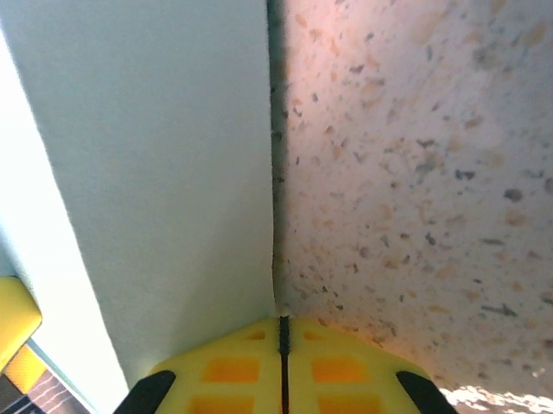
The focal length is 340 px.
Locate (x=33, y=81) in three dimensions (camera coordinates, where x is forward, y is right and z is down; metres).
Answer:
(0.041, -0.030, -0.016)

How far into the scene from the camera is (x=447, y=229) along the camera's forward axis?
2.43 inches

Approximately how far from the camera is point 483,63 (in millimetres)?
50

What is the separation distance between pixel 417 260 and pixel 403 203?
1.2cm

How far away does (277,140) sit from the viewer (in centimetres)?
7.6

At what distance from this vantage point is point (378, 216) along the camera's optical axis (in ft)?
0.226

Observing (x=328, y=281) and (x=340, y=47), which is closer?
(x=340, y=47)

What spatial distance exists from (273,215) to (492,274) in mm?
48

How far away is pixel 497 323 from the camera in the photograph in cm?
6.3

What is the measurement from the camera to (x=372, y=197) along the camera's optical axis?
0.068 metres

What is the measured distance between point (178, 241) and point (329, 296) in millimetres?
41

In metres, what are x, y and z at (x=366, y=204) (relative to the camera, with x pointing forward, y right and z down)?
(0.069, 0.018, -0.001)

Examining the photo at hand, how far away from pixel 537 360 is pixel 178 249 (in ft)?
0.225

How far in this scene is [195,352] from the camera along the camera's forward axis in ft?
0.229

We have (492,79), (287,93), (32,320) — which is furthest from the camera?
(32,320)

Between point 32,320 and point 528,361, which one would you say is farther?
point 32,320

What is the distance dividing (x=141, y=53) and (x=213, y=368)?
0.187ft

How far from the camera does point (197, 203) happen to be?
0.063 metres

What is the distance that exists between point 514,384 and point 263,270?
55mm

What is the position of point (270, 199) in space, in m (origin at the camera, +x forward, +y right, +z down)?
(0.076, -0.002, -0.002)

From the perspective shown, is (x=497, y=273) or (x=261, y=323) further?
(x=261, y=323)

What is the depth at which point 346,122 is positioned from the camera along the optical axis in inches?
2.57

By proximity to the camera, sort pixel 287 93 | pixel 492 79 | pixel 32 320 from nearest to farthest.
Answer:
pixel 492 79 < pixel 287 93 < pixel 32 320
